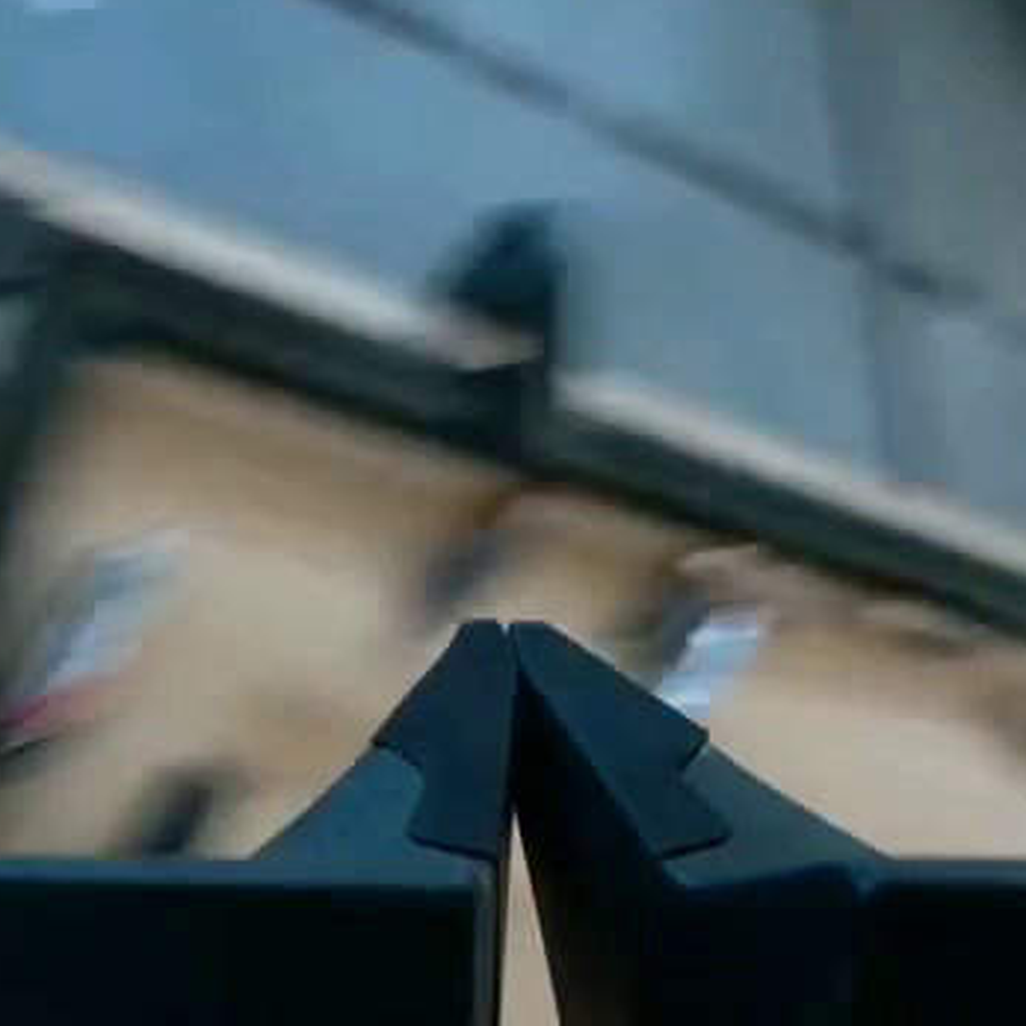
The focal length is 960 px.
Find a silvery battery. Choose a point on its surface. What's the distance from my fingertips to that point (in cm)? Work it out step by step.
Where the fingertips would meet: pixel (521, 669), depth ≈ 11.0 cm
Silvery battery: pixel (87, 643), depth ≈ 20.2 cm
Forward = object depth − fingertip depth = 20.2 − 11.0 = 9.2 cm
Right of the fingertips ≈ -8.3 cm
Down from the fingertips ≈ 1.1 cm
Total distance = √(forward² + right² + down²) = √(9.2² + (-8.3)² + 1.1²) = 12.4 cm
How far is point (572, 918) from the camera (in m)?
0.08
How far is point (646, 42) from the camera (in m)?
1.91
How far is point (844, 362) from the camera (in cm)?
183.8
